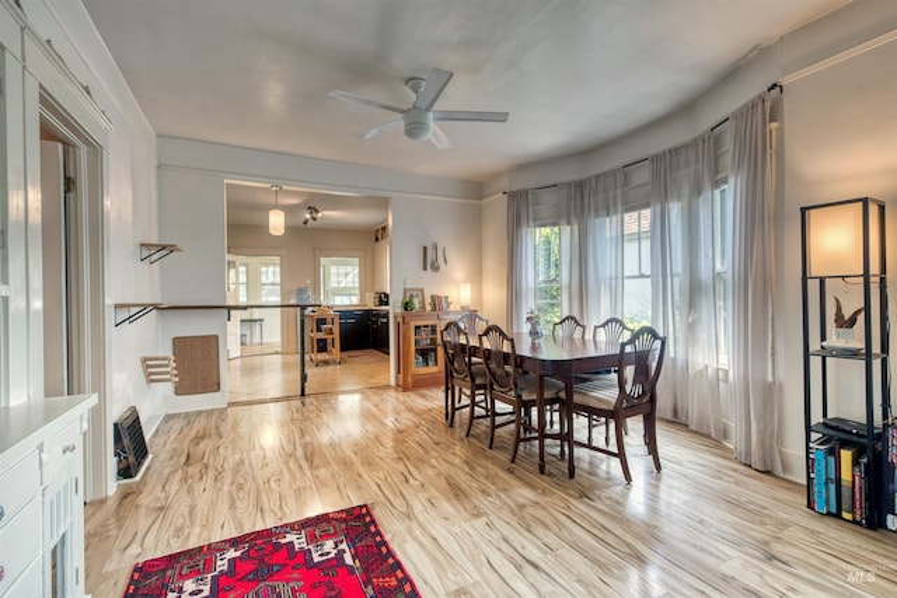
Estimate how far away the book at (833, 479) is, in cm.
221.1
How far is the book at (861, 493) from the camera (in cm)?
210.9
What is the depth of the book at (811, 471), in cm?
228.5
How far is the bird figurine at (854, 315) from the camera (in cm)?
230.9
